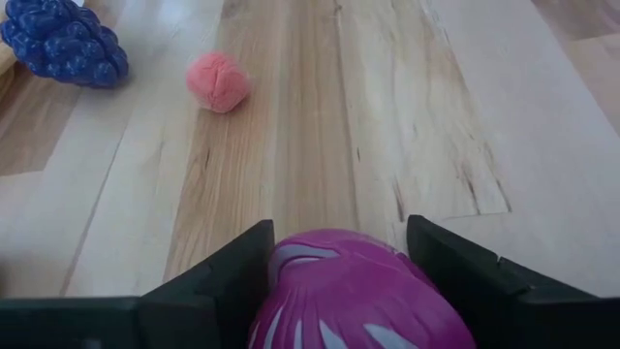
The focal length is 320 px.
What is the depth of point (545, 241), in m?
0.09
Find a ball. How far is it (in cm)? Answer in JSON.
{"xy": [218, 83], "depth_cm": 14.2}
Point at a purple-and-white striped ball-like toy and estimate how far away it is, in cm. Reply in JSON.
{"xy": [354, 299], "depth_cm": 6.2}
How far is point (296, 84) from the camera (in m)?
0.14
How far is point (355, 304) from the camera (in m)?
0.06
